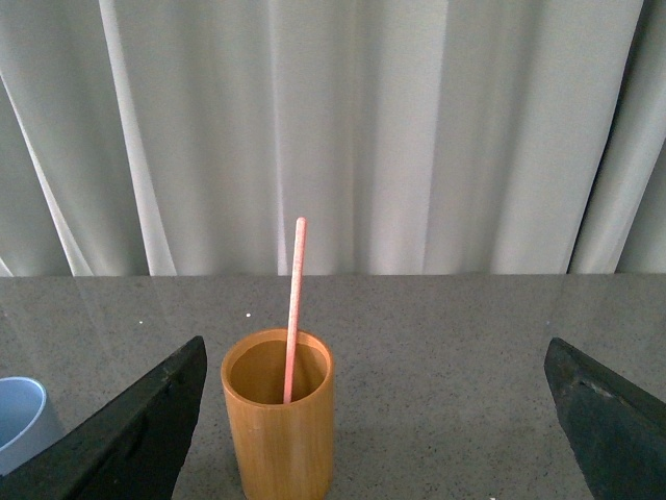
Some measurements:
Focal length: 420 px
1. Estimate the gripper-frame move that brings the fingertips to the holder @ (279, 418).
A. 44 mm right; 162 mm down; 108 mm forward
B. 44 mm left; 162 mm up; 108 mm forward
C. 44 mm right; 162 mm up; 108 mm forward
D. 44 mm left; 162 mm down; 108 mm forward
D.
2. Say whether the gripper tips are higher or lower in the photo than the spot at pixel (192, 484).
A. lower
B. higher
B.
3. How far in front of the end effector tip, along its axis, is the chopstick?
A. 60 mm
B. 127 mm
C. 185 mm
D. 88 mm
C.
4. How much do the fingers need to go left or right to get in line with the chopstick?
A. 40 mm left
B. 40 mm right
A.
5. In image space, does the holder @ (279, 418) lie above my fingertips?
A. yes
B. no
B.
